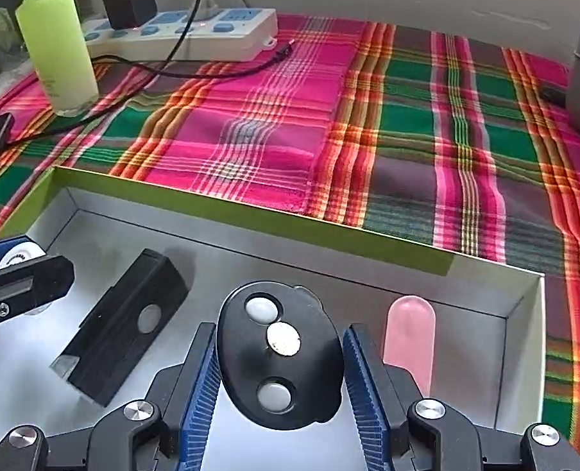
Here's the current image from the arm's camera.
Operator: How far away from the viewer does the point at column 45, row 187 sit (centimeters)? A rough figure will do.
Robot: Approx. 18 centimeters
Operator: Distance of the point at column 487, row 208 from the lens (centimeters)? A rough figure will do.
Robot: Approx. 19 centimeters
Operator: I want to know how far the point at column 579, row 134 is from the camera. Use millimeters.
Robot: Approx. 241 millimeters
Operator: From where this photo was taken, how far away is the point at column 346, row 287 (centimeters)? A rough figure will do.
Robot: Approx. 17 centimeters
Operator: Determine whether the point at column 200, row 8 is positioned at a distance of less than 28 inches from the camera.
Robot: Yes
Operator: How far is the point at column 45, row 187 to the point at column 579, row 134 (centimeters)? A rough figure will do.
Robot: Approx. 37 centimeters
